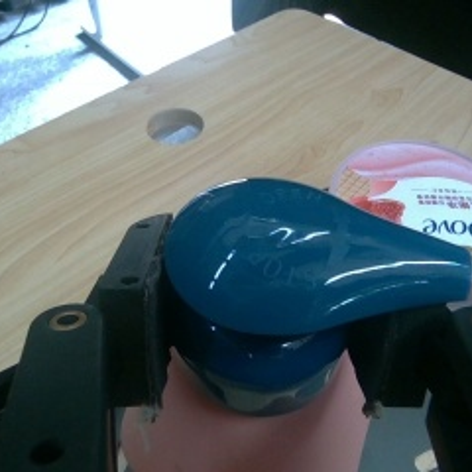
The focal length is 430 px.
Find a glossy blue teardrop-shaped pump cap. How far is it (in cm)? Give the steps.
Position in the image: (288, 264)
Edge pixels: (166, 257), (469, 257)
Apparent size = 469 - 166 = 303 px
Real size ≈ 5.6 cm
Depth = focal length · real size / apparent size = 430 · 5.6 / 303 = 7.9 cm
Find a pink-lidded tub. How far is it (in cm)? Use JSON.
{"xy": [410, 181], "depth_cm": 22.2}
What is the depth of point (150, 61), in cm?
152.0
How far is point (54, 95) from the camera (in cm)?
143.2
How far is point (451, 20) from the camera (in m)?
1.123
